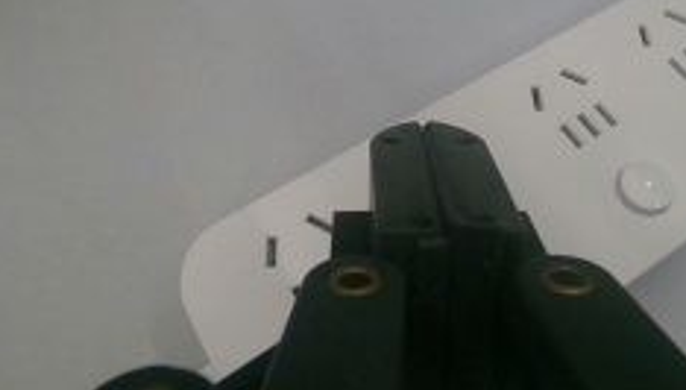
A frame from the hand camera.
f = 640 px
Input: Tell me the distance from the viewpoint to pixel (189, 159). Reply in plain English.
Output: Depth: 7.9 inches.
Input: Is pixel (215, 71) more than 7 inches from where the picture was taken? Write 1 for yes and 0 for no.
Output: 1
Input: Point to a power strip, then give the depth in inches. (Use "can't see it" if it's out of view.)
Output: (669, 104), 7.0 inches
